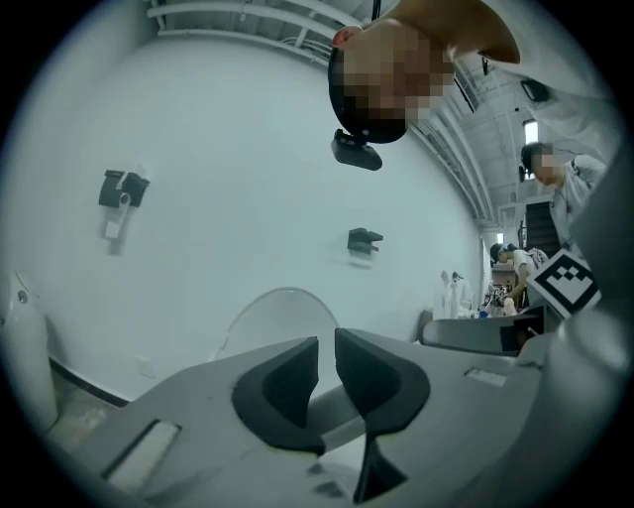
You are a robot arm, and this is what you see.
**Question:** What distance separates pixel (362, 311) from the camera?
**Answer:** Approximately 78.1cm.

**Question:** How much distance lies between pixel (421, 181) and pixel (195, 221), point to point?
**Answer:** Approximately 174.7cm.

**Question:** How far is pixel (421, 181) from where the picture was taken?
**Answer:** Approximately 121.6cm.

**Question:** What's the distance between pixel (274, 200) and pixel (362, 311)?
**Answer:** Approximately 70.9cm.

